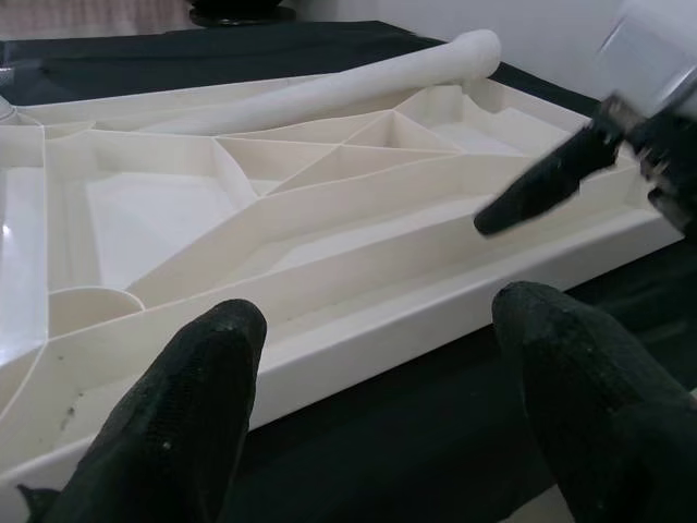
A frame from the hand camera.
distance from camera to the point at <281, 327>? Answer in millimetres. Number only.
220
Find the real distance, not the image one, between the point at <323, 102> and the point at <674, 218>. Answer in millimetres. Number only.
300
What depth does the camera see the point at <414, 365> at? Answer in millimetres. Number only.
212
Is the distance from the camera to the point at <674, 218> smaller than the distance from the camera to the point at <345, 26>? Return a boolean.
True
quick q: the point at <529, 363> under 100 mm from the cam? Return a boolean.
True
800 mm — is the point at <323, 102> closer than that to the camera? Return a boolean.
True
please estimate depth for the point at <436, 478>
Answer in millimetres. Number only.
175
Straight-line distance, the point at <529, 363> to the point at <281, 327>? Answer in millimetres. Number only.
155
